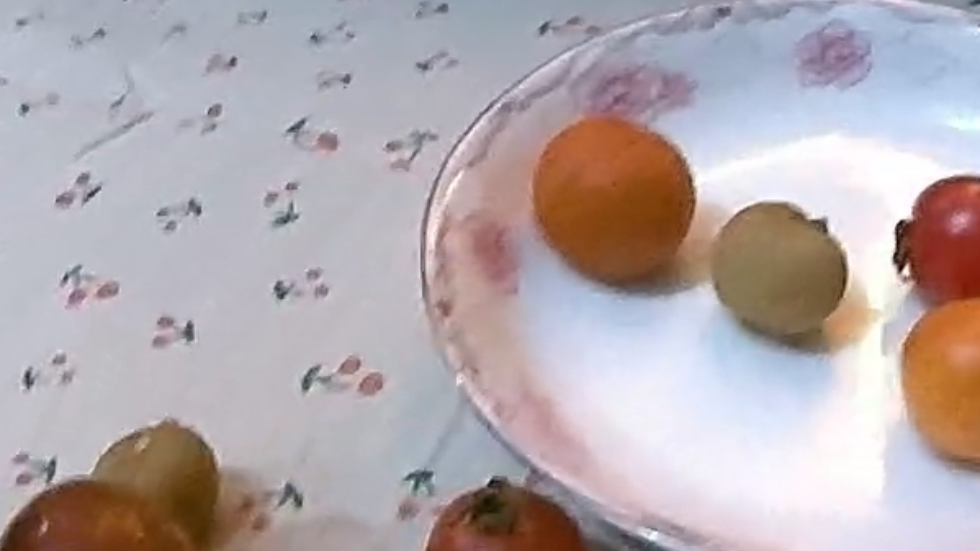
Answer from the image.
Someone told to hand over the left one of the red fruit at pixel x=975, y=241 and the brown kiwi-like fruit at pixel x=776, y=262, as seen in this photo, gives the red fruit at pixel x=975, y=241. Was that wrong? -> yes
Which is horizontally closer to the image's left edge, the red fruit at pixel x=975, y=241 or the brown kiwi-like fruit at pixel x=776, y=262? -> the brown kiwi-like fruit
